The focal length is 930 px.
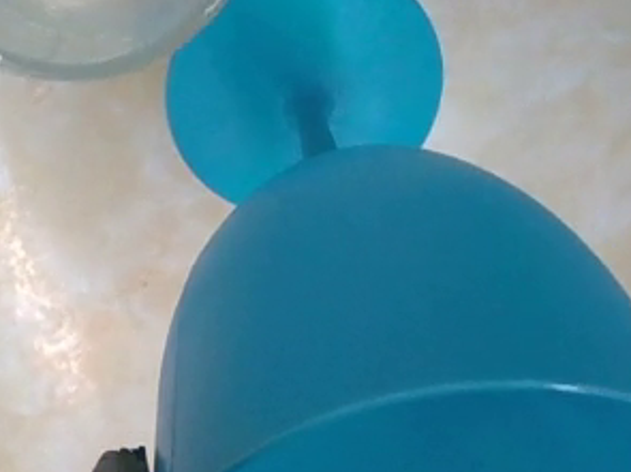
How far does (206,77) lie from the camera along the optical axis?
0.250 meters

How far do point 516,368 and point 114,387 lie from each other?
232mm

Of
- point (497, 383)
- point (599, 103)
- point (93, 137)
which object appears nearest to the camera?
point (497, 383)

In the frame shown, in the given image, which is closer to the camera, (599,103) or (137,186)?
(137,186)

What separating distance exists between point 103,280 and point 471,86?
13.0cm

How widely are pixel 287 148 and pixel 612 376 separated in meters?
0.162

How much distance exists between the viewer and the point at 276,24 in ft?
0.806

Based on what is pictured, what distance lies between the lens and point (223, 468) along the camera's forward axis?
10.0 cm

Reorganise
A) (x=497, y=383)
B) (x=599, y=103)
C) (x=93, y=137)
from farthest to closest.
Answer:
(x=599, y=103), (x=93, y=137), (x=497, y=383)

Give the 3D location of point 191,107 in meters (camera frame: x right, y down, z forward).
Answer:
(-0.034, -0.034, 0.254)

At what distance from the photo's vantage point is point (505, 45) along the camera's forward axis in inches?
11.70

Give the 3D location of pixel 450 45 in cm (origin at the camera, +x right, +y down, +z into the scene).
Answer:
(3.9, -5.6, 29.4)

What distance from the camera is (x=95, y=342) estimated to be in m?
0.304

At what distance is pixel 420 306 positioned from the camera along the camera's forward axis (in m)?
0.111

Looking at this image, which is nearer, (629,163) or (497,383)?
(497,383)

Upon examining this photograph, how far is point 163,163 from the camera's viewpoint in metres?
0.288

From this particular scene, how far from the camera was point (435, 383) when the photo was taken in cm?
9.7

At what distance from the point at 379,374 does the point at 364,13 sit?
0.537ft

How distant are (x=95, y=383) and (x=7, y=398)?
0.101 feet

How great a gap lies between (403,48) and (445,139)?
0.057 m

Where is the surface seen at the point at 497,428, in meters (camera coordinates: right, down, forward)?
(0.030, 0.033, 0.160)

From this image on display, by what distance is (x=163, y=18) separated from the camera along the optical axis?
164 millimetres
